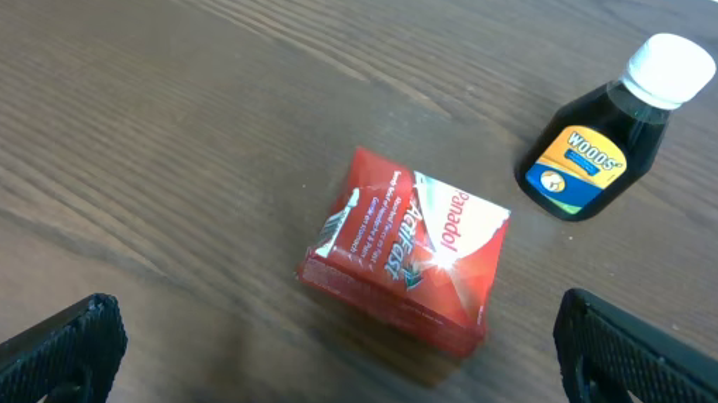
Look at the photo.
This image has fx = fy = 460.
Swiping the dark bottle at (593, 152) toward the gripper: right or left, from the camera's view?
A: left
B: right
A
To get the dark bottle at (593, 152) closer to the gripper, should someone slide it right or left in the camera image?
A: right
B: left
B
